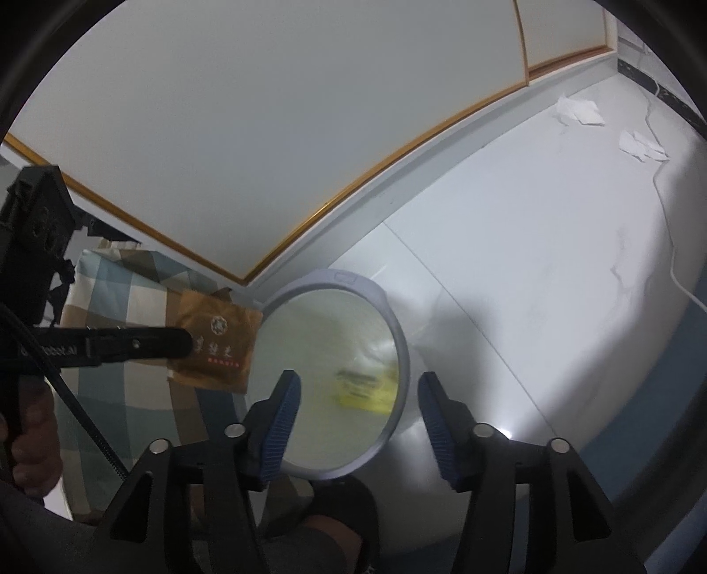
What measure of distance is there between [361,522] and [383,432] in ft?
0.904

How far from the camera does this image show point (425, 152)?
431 millimetres

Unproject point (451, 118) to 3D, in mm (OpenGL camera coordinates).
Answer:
(166, 341, -389)

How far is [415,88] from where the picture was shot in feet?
1.036

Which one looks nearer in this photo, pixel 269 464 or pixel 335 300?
pixel 269 464

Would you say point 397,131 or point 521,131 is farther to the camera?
point 521,131

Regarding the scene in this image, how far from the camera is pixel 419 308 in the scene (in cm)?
44.7

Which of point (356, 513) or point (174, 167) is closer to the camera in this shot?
point (174, 167)

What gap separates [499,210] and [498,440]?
0.469 metres

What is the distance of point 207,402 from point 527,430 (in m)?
0.450

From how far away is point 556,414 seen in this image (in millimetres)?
291

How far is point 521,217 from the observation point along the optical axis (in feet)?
1.330

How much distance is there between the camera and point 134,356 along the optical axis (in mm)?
120

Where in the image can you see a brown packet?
[215, 339]

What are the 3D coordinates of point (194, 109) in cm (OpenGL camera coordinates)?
(-19.2, 22.8, -20.9)

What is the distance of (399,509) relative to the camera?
35.0cm

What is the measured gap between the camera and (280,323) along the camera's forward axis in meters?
0.304

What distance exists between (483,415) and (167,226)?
1.746 feet
